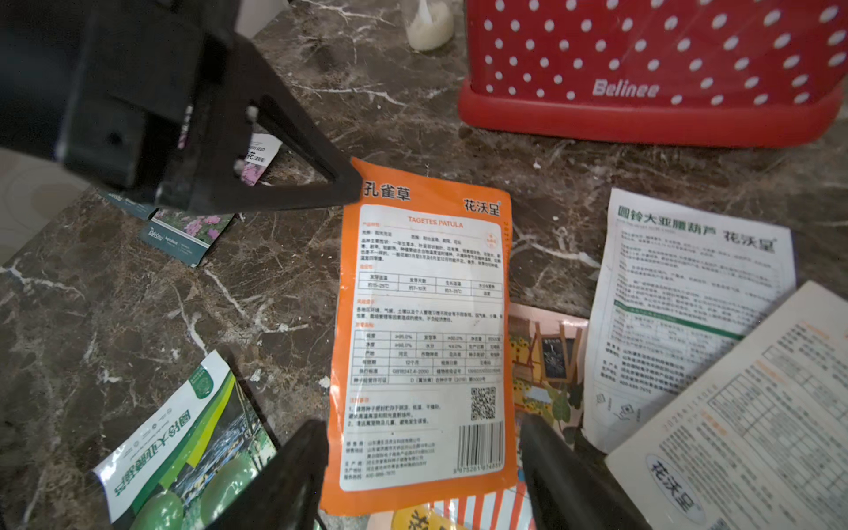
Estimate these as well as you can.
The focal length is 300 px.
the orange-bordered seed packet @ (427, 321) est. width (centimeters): 10
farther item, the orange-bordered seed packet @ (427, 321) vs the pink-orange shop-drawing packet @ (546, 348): pink-orange shop-drawing packet
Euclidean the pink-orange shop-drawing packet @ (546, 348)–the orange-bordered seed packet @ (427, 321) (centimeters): 9
